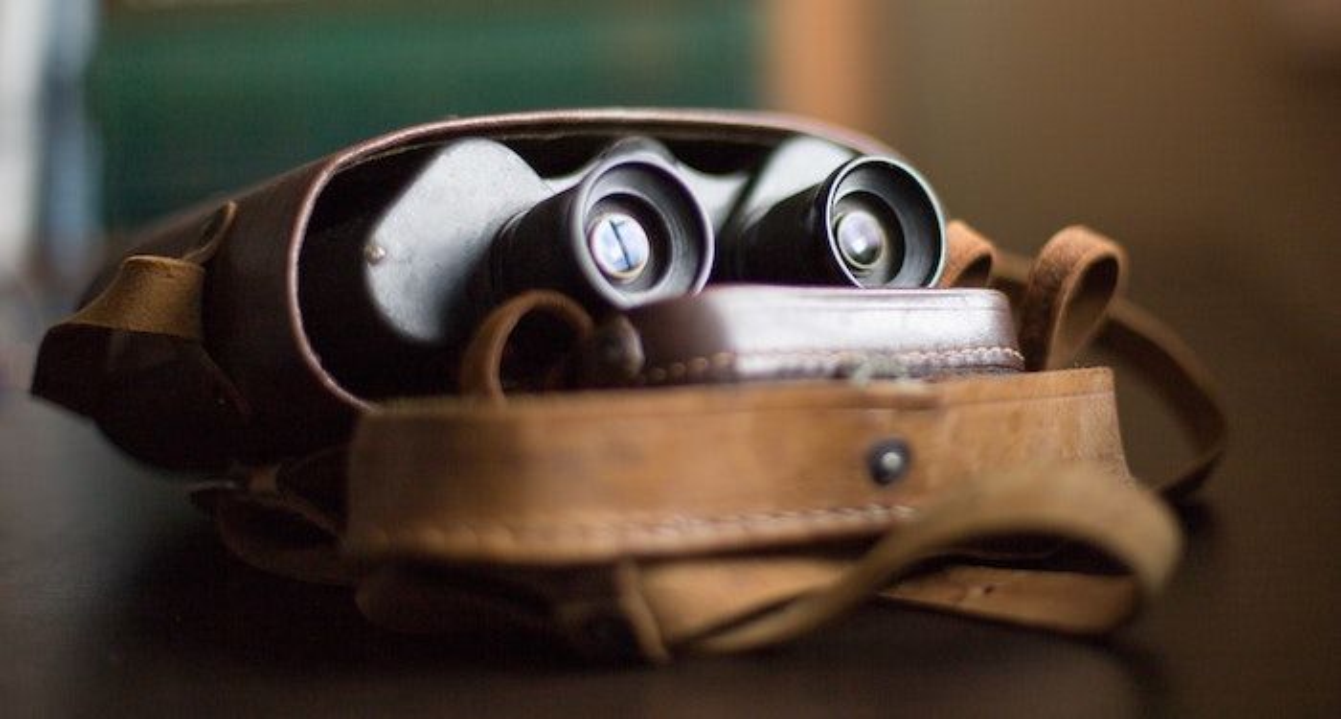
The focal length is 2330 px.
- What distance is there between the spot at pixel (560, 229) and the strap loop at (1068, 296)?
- 0.164 m
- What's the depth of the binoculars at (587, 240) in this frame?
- 0.559 m
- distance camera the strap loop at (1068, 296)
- 0.642 m
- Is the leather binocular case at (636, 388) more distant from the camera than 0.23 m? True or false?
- true
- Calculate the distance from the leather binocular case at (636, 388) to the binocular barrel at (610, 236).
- 0.051 m
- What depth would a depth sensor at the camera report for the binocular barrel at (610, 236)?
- 0.568 m
